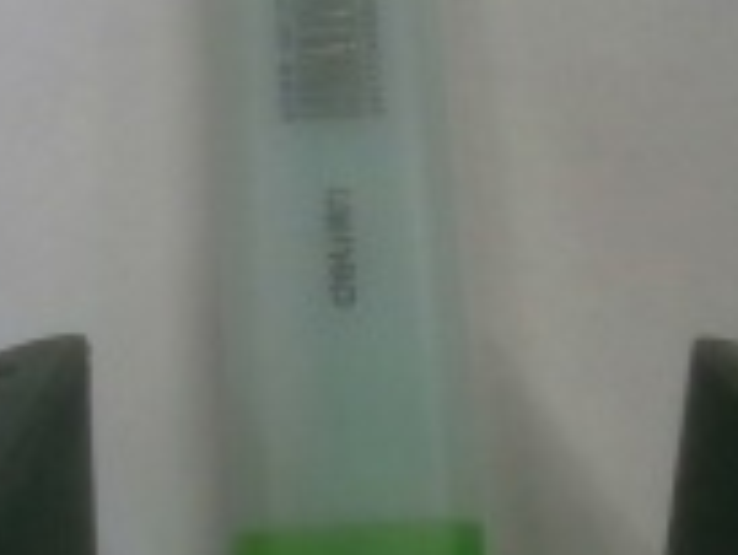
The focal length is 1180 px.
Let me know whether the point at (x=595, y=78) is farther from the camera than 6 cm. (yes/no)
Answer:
Yes.
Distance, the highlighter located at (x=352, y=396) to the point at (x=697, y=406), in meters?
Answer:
Just about 0.033 m.
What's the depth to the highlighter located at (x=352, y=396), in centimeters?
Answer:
Its depth is about 11.3 cm.
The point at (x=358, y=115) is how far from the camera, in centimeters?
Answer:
Somewhere near 12.1 cm.
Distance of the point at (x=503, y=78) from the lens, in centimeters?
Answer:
Looks like 14.1 cm.
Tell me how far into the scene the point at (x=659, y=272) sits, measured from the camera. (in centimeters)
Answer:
Close to 13.4 cm.
